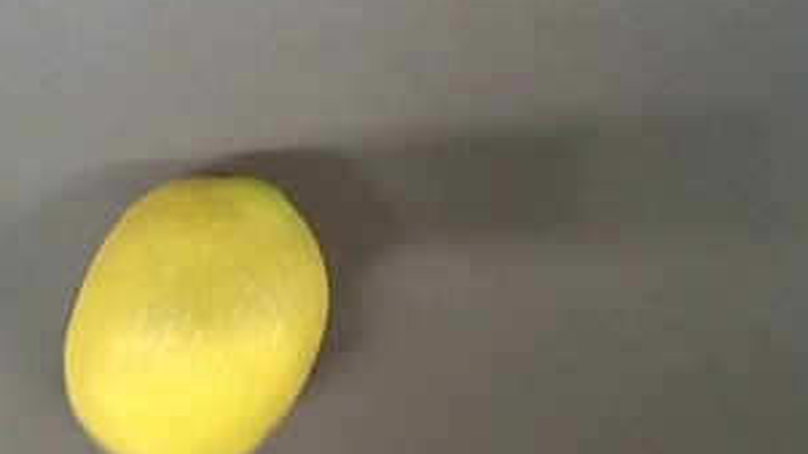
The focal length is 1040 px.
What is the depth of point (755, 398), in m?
0.315
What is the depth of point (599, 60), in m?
0.290
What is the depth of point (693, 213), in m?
0.301
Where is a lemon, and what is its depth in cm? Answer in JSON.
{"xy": [199, 326], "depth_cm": 24.3}
